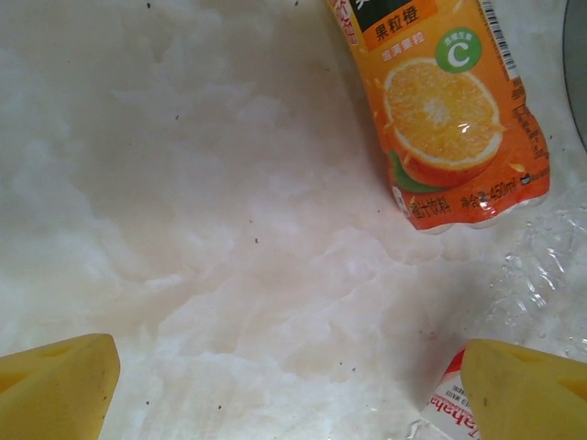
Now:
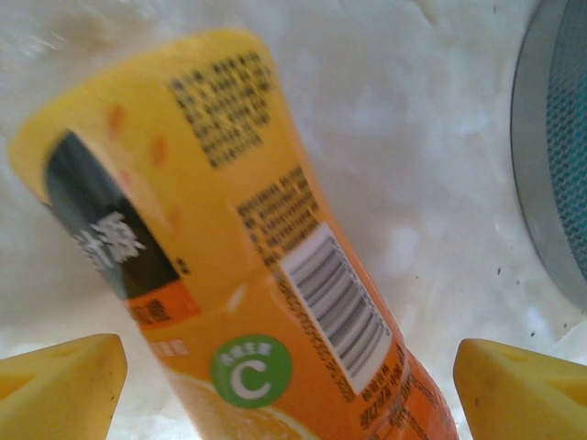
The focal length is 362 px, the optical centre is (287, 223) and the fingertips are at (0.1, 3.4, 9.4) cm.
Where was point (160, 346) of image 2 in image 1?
[403, 42]
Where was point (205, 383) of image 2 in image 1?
[430, 59]
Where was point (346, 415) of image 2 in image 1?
[505, 86]
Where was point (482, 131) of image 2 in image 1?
[543, 34]
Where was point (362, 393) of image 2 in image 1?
[512, 80]
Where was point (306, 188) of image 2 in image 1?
out of view
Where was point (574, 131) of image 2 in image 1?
out of view
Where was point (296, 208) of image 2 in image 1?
out of view
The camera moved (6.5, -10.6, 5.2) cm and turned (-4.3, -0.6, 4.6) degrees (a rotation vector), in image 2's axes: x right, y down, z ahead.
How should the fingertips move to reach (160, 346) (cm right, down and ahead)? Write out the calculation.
Match in image 1: (403, 42)
Lens distortion: small
Corrected for the turn = (403, 42) rotated by (4.3, 0.6, -4.6) degrees = (396, -3)
Parallax in y = -3 − 346 = -349 px
Pixels from centre = -3 − 223 = -226 px
Depth = (focal length × move down − pixels from centre × move ahead) ÷ parallax = (362 × (-10.6) − (-226) × 5.2) ÷ (-349) = (-3837.2 − (-1175.2)) ÷ (-349) = -2662 ÷ (-349) = 7.6 cm
Right of the camera = (x − centre x) × depth ÷ focal length = (160 − 287) × 7.6 ÷ 362 = -2.7 cm
Down from the camera = (y − centre y) × depth ÷ focal length = (346 − 223) × 7.6 ÷ 362 = 2.6 cm
From the fingertips = (right, down, depth) − fingertips = (-2.7, 2.6, 7.6) − (0.1, 3.4, 9.4) = (-2.8, -0.8, -1.8) cm
Between the fingers? maybe
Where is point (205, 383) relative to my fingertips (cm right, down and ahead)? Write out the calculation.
Match in image 1: (430, 59)
Lens distortion: small
Corrected for the turn = (430, 59) rotated by (4.3, 0.6, -4.6) degrees = (425, 12)
Parallax in y = 12 − 383 = -371 px
Pixels from centre = 12 − 223 = -211 px
Depth = (focal length × move down − pixels from centre × move ahead) ÷ parallax = (362 × (-10.6) − (-211) × 5.2) ÷ (-371) = (-3837.2 − (-1097.2)) ÷ (-371) = -2740 ÷ (-371) = 7.4 cm
Right of the camera = (x − centre x) × depth ÷ focal length = (205 − 287) × 7.4 ÷ 362 = -1.7 cm
Down from the camera = (y − centre y) × depth ÷ focal length = (383 − 223) × 7.4 ÷ 362 = 3.3 cm
From the fingertips = (right, down, depth) − fingertips = (-1.7, 3.3, 7.4) − (0.1, 3.4, 9.4) = (-1.8, -0.1, -2.0) cm
Between the fingers? yes
